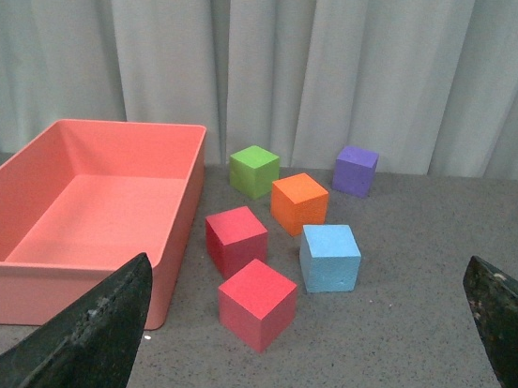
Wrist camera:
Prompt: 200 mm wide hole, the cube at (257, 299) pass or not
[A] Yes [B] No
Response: A

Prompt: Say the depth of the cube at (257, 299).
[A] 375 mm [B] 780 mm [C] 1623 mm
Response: A

